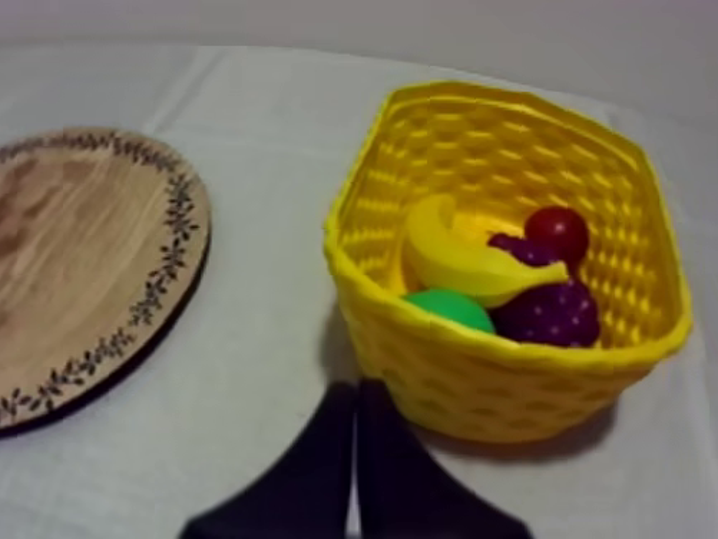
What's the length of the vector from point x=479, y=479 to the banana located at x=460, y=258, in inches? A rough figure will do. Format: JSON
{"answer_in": 5}
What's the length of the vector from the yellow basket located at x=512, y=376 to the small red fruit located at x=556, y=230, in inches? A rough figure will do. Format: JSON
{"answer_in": 7}
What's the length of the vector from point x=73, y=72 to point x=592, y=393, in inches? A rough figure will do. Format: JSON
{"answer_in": 24}
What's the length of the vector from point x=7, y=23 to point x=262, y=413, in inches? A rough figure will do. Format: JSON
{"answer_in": 26}
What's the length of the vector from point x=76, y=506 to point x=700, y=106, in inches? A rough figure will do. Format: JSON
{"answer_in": 28}
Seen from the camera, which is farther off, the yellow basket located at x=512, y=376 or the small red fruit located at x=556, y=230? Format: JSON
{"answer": "small red fruit"}
